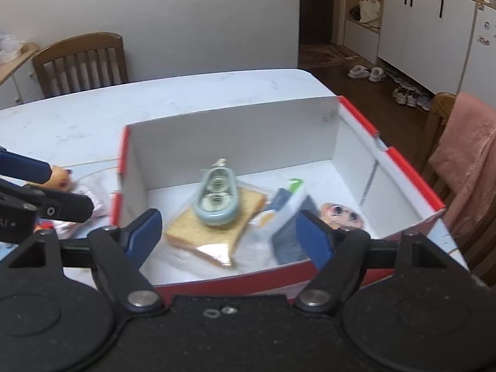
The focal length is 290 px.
**ok so the pink towel at (470, 149) and the wrapped bread slice at (205, 235), which one is further away from the camera in this shot**
The pink towel.

**Tell me how wide the pale blue oval case at (217, 200) is. Use centimeters.**
4.7cm.

**When you look at this picture and think about how far things are from the camera, which would you say is nearer, the grey-and-white packet at (287, 223) or the pale blue oval case at (217, 200)?**
The grey-and-white packet.

